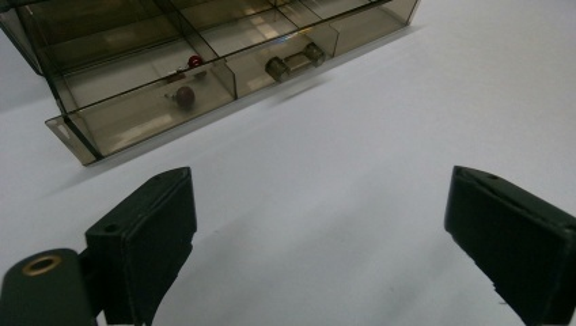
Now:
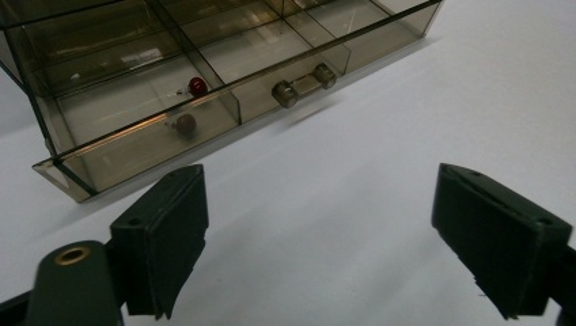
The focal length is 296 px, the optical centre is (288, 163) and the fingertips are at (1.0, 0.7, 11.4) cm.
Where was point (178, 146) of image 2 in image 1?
[178, 116]
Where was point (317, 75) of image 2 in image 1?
[307, 53]
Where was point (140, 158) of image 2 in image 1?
[142, 126]
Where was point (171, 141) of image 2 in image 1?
[171, 113]
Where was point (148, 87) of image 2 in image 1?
[150, 67]
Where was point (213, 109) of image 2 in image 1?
[211, 85]
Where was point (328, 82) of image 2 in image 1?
[317, 59]
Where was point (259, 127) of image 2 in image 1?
[254, 101]
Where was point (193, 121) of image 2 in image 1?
[192, 94]
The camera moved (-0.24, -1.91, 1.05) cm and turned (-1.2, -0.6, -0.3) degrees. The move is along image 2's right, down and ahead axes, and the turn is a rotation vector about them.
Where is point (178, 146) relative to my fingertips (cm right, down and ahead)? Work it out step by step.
Match in image 1: (178, 116)
Lens distortion: small
With the camera's turn undone = (178, 116) rotated by (1.2, 0.6, 0.3) degrees = (181, 109)
Shift in y = 109 - 146 = -37 px
Pixels from centre = 109 - 163 = -54 px
Depth = (focal length * move down - pixels from centre * move ahead) / shift = (296 * (-1.91) - (-54) * 1.05) / (-37) = (-565.36 - (-56.7)) / (-37) = -508.66 / (-37) = 13.7 cm
Right of the camera = (x - centre x) * depth / focal length = (178 - 288) * 13.7 / 296 = -5.1 cm
Down from the camera = (y - centre y) * depth / focal length = (146 - 163) * 13.7 / 296 = -0.8 cm
Offset = (right, down, depth) - fingertips = (-5.1, -0.8, 13.7) - (1.0, 0.7, 11.4) = (-6.1, -1.5, 2.3) cm
Is that point where the fingertips would close? no
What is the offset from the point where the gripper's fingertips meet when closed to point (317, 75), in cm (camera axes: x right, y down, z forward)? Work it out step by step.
Match in image 1: (307, 53)
Lens distortion: small
With the camera's turn undone = (307, 53) rotated by (1.2, 0.6, 0.3) degrees = (311, 46)
Shift in y = 46 - 75 = -29 px
Pixels from centre = 46 - 163 = -117 px
Depth = (focal length * move down - pixels from centre * move ahead) / shift = (296 * (-1.91) - (-117) * 1.05) / (-29) = (-565.36 - (-122.85)) / (-29) = -442.51 / (-29) = 15.3 cm
Right of the camera = (x - centre x) * depth / focal length = (317 - 288) * 15.3 / 296 = 1.5 cm
Down from the camera = (y - centre y) * depth / focal length = (75 - 163) * 15.3 / 296 = -4.5 cm
Offset = (right, down, depth) - fingertips = (1.5, -4.5, 15.3) - (1.0, 0.7, 11.4) = (0.5, -5.2, 3.9) cm
Is that point where the fingertips would close? no
